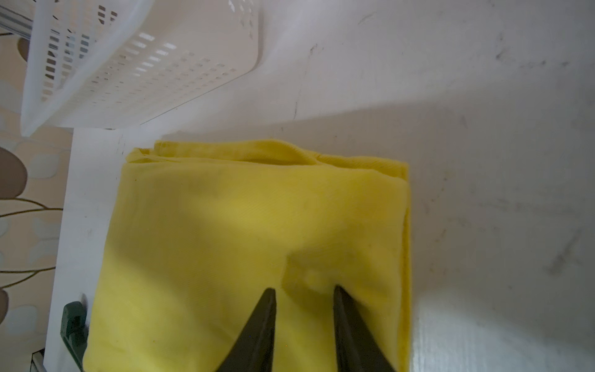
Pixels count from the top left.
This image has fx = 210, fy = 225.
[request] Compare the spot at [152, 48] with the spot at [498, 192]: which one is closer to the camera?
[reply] the spot at [498, 192]
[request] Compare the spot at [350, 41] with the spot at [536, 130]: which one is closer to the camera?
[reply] the spot at [536, 130]
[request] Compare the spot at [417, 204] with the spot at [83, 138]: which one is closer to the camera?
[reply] the spot at [417, 204]
